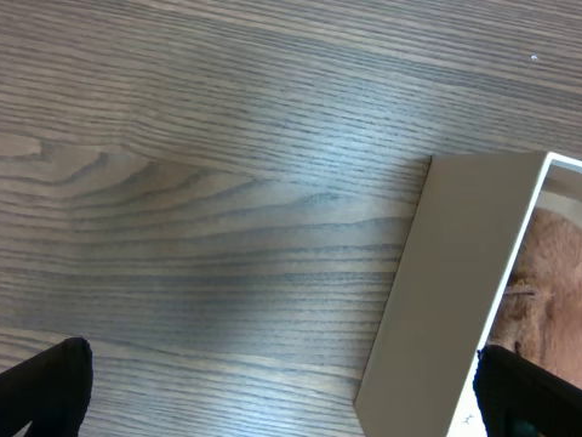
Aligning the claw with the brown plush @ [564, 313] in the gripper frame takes 4.8 inches to the right and 1.5 inches down.
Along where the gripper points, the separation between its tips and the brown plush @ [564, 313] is 2.5 inches.
